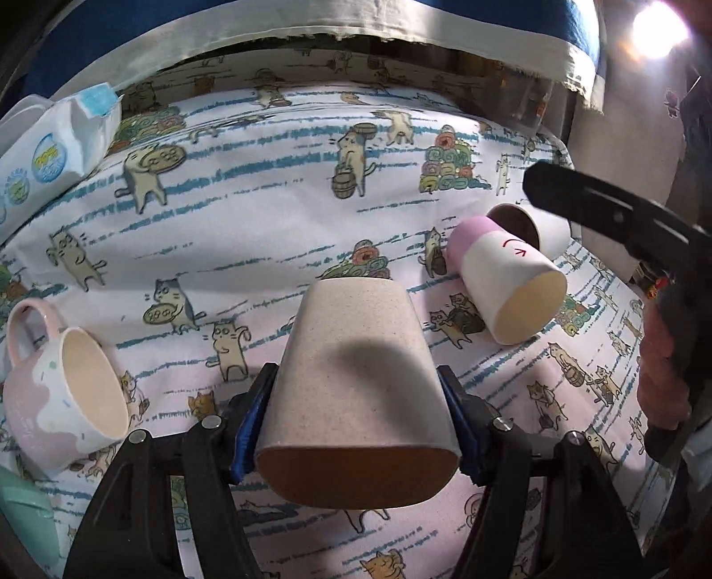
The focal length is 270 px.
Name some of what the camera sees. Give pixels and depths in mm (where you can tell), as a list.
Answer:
- handle [51, 319]
- speckled beige cup [356, 383]: 83 mm

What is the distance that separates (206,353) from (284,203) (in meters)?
0.13

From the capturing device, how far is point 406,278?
0.847 ft

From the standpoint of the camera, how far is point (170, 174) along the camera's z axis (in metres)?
0.11

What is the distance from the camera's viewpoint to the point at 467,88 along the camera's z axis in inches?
12.73

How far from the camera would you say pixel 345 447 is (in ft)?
0.21

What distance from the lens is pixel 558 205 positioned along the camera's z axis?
74mm

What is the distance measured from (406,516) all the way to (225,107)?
0.32m

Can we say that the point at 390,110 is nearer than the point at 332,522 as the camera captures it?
No

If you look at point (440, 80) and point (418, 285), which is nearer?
point (418, 285)

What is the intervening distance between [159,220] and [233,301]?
84mm

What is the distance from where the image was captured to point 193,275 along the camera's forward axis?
15.8 centimetres

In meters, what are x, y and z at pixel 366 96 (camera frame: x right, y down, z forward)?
(0.012, -0.200, 0.220)

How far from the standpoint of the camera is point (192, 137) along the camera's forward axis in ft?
0.37

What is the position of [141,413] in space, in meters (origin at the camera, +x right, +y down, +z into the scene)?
(-0.157, 0.085, 0.143)

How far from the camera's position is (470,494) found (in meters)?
0.12

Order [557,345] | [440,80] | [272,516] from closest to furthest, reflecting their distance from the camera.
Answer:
[272,516] < [557,345] < [440,80]

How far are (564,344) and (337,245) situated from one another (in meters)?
0.23
